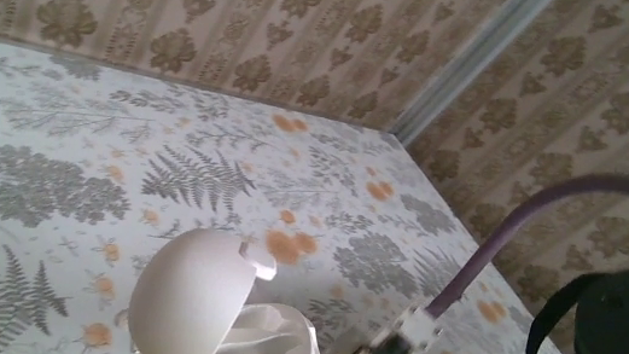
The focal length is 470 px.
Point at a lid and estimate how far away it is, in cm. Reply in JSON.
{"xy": [190, 303], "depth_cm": 6.9}
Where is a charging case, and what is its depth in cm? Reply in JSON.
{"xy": [260, 352], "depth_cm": 7.6}
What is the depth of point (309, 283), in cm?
50.9
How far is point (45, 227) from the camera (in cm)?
37.4
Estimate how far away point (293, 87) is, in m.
0.792
